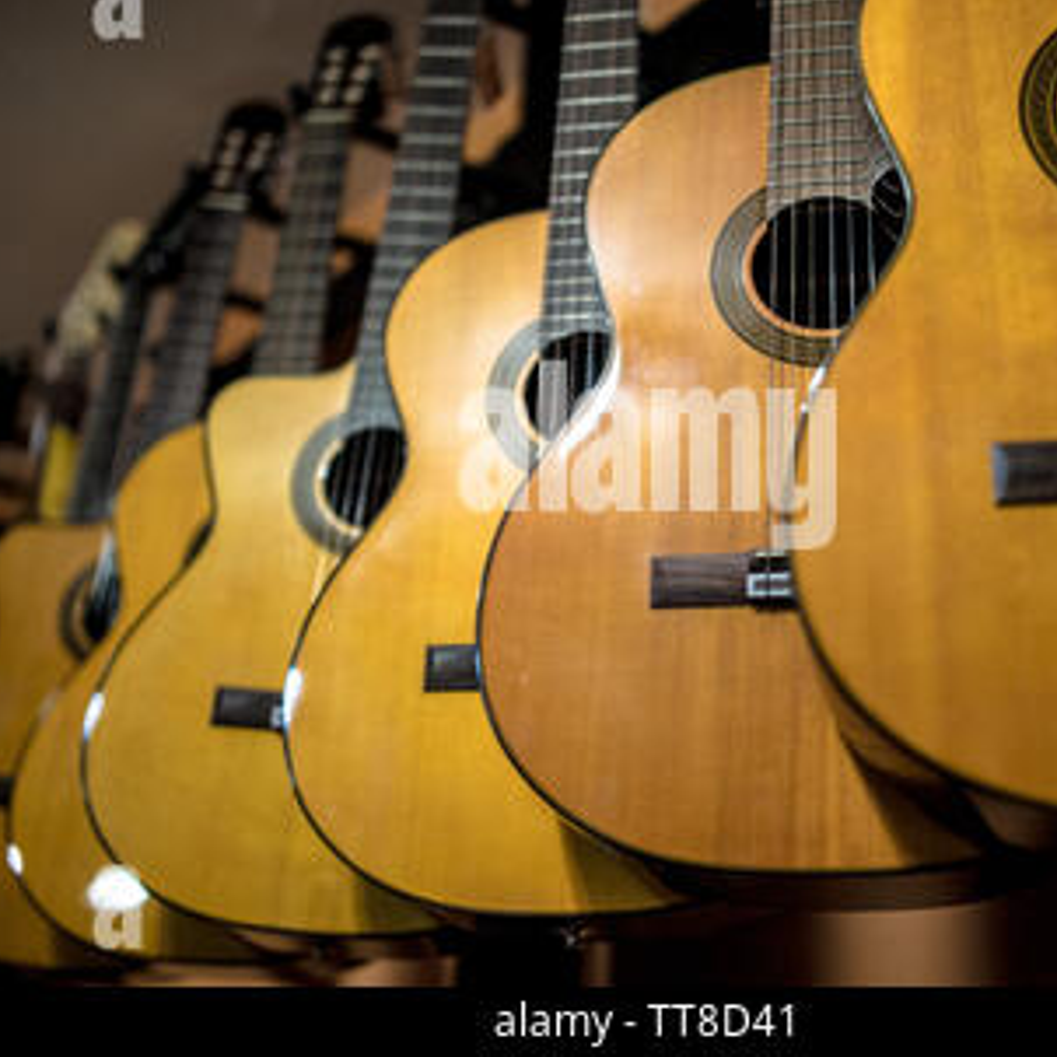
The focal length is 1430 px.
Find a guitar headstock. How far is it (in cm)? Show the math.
Position in the image: (351, 68)
Edges: (330, 110), (372, 15)
Size in pixels = √((372 - 330)² + (110 - 15)²) = 104 px
Real size ≈ 12.2 cm
Depth = focal length · real size / size in pixels = 1430 · 12.2 / 104 = 167.8 cm
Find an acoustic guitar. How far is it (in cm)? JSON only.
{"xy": [281, 554], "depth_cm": 116.0}
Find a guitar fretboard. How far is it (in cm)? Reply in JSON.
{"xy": [421, 169], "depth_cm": 136.2}
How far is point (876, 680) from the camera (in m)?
0.69
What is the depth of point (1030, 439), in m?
0.72
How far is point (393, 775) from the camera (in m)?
0.92
